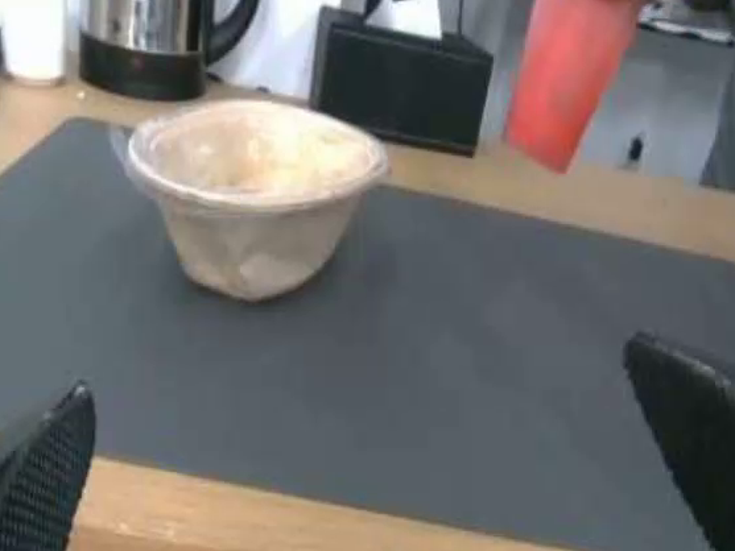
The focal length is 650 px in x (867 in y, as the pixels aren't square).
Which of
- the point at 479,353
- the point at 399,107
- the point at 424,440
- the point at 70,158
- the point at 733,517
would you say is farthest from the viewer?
the point at 399,107

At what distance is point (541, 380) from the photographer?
0.41 m

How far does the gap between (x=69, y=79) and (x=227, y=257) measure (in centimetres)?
45.1

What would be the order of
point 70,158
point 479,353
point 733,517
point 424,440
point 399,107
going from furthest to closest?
point 399,107
point 70,158
point 479,353
point 424,440
point 733,517

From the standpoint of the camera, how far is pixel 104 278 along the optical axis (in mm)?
380

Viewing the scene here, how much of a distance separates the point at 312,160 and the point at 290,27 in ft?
1.29

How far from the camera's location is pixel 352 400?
34.1 cm

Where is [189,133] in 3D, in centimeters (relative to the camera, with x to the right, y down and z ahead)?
(-12.1, -7.2, 43.3)

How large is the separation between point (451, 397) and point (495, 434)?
3.0 cm

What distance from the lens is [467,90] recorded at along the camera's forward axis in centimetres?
77.5

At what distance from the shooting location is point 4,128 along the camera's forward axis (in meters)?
0.55

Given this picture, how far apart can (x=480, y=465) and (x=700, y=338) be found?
28.3 centimetres

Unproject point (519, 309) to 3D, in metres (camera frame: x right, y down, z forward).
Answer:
(0.110, 0.020, 0.485)

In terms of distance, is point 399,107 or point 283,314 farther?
point 399,107

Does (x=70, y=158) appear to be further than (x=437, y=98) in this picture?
No

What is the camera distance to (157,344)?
337 millimetres

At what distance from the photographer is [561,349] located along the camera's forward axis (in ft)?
1.47

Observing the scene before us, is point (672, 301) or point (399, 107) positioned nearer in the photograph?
point (672, 301)

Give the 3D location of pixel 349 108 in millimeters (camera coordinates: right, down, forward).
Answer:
(-22, -143, 756)

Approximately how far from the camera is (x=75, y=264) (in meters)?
0.39

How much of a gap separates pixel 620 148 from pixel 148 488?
3143mm

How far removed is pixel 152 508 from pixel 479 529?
14.1 centimetres

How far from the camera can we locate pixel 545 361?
430 millimetres
